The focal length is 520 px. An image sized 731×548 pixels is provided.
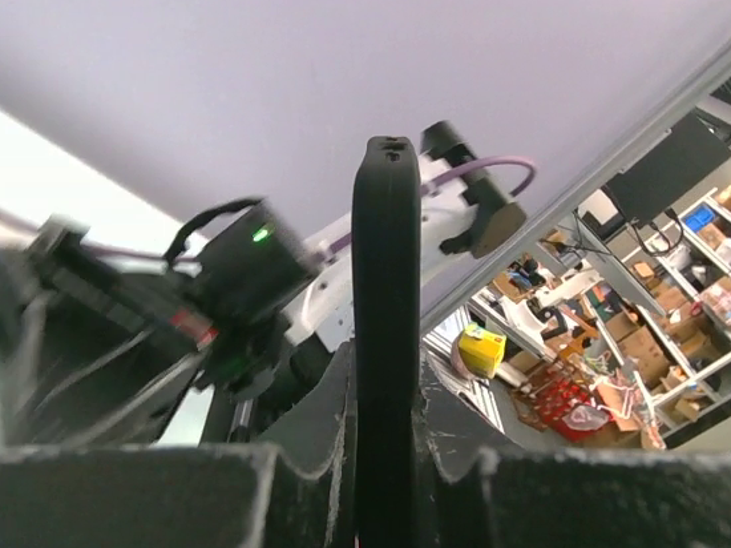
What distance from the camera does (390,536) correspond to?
10.3cm

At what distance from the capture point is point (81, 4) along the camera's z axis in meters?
0.714

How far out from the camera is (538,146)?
859mm

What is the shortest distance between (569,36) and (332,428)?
0.836m

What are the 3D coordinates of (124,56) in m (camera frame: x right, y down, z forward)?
(-0.339, -0.306, 0.752)

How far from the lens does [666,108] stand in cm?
81.3

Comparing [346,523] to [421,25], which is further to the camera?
[421,25]

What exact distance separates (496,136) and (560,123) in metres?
0.107

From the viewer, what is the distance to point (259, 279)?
30.6cm

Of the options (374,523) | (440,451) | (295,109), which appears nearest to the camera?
(440,451)

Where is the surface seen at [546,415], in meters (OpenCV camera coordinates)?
(1.349, 1.053, 3.758)

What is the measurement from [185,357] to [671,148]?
1.026 metres

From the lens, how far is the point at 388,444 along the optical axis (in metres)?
0.101

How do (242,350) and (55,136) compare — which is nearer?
(242,350)

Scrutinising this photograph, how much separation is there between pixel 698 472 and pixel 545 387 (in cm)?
403.4

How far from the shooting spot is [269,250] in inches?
11.91

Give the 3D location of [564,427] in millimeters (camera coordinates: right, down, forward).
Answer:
(1497, 1157, 3796)

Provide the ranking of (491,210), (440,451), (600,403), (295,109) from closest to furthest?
(440,451) < (491,210) < (295,109) < (600,403)

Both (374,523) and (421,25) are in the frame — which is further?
(421,25)

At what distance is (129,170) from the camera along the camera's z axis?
837 millimetres

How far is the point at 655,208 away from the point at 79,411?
106.4 cm

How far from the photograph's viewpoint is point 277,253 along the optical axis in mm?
303

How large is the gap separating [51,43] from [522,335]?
134.1 centimetres
